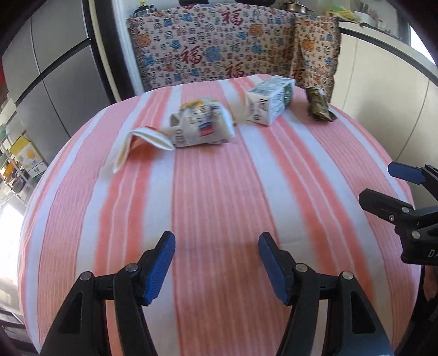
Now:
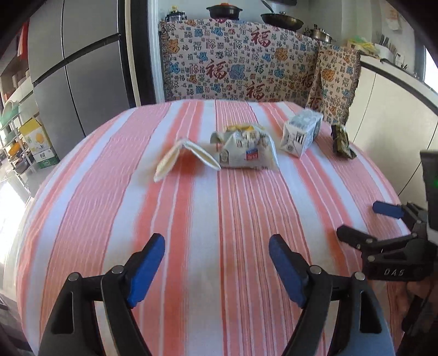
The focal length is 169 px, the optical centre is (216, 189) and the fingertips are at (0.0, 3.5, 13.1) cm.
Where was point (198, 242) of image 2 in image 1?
[151, 227]
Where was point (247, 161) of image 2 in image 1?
[203, 137]
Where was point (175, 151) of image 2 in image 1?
[126, 140]
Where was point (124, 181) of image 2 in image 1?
[93, 177]
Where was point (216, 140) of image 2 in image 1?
[176, 122]
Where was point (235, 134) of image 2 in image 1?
[186, 111]
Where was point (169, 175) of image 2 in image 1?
[129, 164]
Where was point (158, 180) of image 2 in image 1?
[117, 171]
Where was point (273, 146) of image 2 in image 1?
[228, 116]
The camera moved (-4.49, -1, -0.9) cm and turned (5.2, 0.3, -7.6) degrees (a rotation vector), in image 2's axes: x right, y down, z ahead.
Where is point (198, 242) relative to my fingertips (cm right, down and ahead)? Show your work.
Match in image 1: (151, 227)
Lens distortion: too large to triangulate
Depth: about 14.0 cm
Right of the camera: about -1.5 cm
Down from the camera: about 4.6 cm
Offset = (right, down, depth) - fingertips = (-1.5, 4.6, 14.0) - (0.0, 3.5, 13.1) = (-1.5, 1.1, 0.9) cm
Between the fingers? maybe
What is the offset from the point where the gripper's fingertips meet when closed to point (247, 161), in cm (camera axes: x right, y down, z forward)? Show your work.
Match in image 1: (203, 137)
Lens distortion: small
Without the rotation = (203, 137) rotated by (-5.2, -0.3, 7.6) degrees = (208, 152)
Parallax in x = 208 - 247 = -39 px
Pixels from centre = 208 - 216 = -8 px
Depth = (focal length * move right - pixels from centre * move ahead) / parallax = (169 * (-4.49) - (-8) * (-0.9)) / (-39) = (-758.81 - 7.2) / (-39) = -766.01 / (-39) = 19.6 cm
Right of the camera = (x - centre x) * depth / focal length = (247 - 216) * 19.6 / 169 = 3.6 cm
Down from the camera = (y - centre y) * depth / focal length = (161 - 189) * 19.6 / 169 = -3.2 cm
Offset = (right, down, depth) - fingertips = (3.6, -3.2, 19.6) - (0.0, 3.5, 13.1) = (3.6, -6.7, 6.5) cm
Between the fingers? no
